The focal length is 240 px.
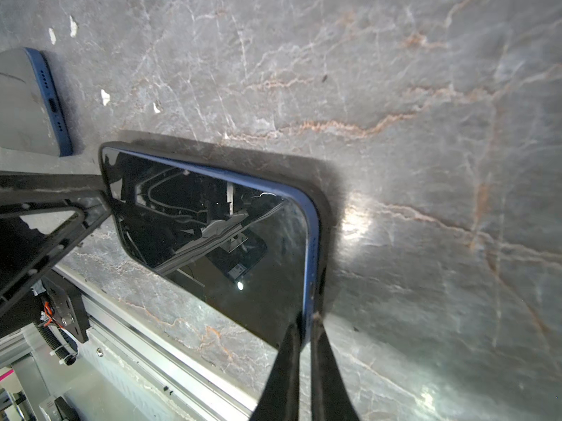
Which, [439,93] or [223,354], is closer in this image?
[439,93]

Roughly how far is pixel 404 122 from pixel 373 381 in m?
0.104

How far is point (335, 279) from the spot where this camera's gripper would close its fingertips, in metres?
0.025

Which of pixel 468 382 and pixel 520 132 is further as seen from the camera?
pixel 468 382

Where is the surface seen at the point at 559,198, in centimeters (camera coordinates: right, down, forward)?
(7.2, -0.3, 5.5)

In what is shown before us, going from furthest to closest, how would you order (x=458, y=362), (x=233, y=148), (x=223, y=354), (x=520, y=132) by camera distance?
1. (x=223, y=354)
2. (x=233, y=148)
3. (x=458, y=362)
4. (x=520, y=132)

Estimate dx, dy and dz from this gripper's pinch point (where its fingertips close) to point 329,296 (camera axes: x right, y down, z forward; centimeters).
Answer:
(1.3, -1.1, 0.9)

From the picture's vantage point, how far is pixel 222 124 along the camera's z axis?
4.35 inches

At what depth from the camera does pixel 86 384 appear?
386 millimetres

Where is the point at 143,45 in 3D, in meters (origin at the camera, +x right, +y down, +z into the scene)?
(-0.068, -0.078, 0.124)

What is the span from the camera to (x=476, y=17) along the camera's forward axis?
2.13 inches

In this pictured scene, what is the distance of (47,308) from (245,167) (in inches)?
13.96

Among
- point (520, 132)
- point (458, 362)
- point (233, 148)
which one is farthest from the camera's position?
point (233, 148)

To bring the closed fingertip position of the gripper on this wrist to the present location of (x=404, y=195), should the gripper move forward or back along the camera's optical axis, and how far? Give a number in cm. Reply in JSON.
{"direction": "back", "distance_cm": 2.0}

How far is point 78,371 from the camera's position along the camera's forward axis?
389mm

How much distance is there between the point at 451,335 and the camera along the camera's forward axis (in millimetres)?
81

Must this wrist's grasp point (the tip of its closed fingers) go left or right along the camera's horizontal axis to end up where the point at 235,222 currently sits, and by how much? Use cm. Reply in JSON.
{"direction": "left", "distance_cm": 2.8}

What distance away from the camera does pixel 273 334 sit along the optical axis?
4.64 inches

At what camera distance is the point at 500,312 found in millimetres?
70

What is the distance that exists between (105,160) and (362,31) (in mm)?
156

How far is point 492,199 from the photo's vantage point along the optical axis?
0.063 meters

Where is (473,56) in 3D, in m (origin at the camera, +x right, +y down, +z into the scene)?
(0.051, -0.038, 0.056)

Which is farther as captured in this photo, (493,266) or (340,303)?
(340,303)

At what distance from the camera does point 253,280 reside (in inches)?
4.47

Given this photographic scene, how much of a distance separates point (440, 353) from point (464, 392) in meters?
0.016

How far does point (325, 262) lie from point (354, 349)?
0.135 ft

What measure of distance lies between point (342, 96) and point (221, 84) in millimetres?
55
